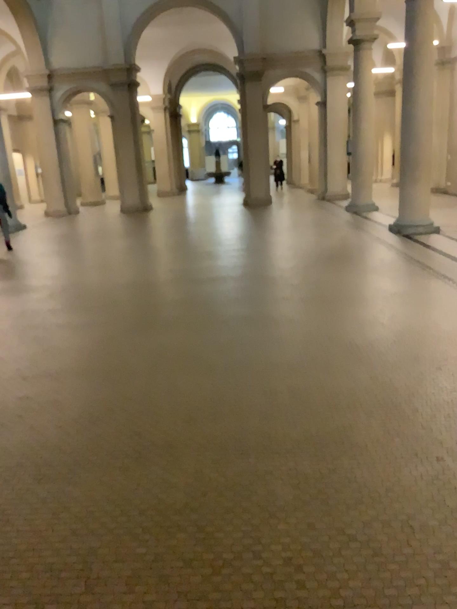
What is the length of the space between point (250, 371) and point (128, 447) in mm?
1216

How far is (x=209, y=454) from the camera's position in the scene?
9.01 ft

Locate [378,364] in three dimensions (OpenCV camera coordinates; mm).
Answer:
(1117, 490, 3785)

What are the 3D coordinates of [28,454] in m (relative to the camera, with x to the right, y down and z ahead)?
(-1.11, 0.87, 2.86)

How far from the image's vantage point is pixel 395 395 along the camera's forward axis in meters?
3.29

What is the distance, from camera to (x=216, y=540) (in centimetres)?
211

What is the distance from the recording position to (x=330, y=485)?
242 cm

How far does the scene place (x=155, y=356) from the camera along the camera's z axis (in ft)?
13.6

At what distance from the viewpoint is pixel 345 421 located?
3.01 metres

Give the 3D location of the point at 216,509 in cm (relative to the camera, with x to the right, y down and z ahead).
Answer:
(-5, 95, 230)

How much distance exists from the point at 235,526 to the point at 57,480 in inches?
38.8

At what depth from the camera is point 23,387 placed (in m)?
3.72

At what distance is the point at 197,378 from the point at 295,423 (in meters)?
0.95

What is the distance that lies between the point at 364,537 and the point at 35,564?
133cm

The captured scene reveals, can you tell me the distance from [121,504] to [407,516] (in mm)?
1275

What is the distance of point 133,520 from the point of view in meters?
2.25

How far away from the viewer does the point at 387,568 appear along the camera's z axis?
1928 mm

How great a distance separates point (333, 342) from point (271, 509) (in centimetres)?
216
